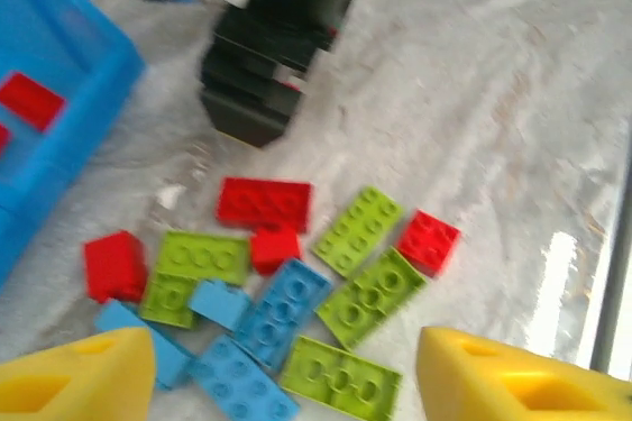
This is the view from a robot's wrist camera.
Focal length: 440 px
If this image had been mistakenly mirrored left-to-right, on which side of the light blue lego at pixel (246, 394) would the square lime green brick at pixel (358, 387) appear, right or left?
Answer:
left
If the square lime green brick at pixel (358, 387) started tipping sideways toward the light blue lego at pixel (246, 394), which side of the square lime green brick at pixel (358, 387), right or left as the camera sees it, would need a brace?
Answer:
left
